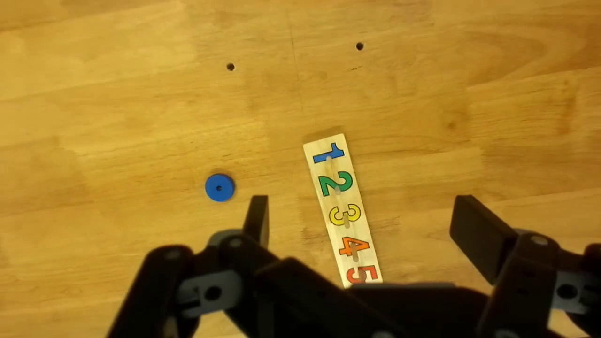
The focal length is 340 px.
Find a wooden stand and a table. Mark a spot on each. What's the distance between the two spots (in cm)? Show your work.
Wooden stand: at (343, 201), depth ≈ 44.7 cm
Table: at (141, 140), depth ≈ 44.7 cm
Gap across the image ≈ 27.4 cm
Depth gap = 44.7 - 44.7 = 0.0 cm
Distance = sqrt(gap across the image^2 + depth gap^2) = sqrt(27.4^2 + 0.0^2) = 27.4 cm
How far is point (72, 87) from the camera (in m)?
0.435
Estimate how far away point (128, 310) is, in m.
0.083
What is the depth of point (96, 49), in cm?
42.3
